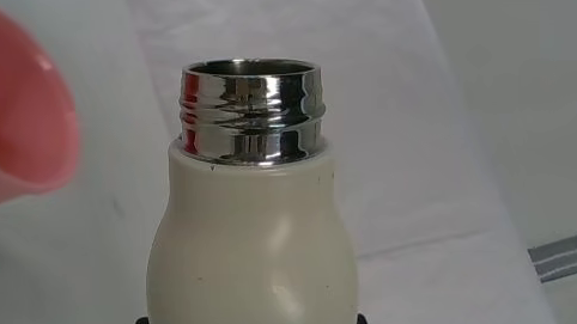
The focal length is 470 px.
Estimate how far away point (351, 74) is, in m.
0.538
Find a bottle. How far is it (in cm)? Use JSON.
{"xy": [250, 279], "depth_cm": 12.9}
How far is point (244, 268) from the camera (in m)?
0.128
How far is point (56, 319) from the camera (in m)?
0.256
